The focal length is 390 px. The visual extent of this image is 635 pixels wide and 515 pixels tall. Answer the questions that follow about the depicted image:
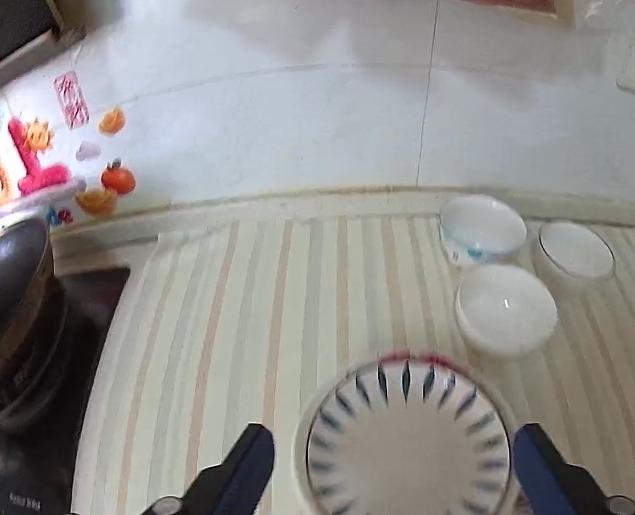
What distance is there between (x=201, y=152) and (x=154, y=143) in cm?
7.3

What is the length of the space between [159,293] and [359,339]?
288 millimetres

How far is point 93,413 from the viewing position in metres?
0.39

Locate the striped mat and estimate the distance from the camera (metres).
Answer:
(262, 336), 0.446 metres

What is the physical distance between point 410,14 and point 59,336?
0.56 m

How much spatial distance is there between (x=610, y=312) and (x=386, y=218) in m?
0.36

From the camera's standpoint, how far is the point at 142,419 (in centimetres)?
38.3

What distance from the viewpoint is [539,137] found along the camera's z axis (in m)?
0.47

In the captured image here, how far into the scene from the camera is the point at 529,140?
1.548 ft

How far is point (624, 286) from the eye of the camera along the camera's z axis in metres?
0.45

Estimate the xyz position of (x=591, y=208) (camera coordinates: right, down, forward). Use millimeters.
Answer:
(458, -103, 533)

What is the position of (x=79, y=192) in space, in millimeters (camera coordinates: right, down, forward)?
(-394, -121, 540)

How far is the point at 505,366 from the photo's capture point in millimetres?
388

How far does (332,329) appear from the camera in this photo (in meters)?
0.45

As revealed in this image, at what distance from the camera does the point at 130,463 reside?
347 mm

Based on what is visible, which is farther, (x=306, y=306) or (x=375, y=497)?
(x=306, y=306)

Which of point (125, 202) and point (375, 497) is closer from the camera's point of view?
point (375, 497)
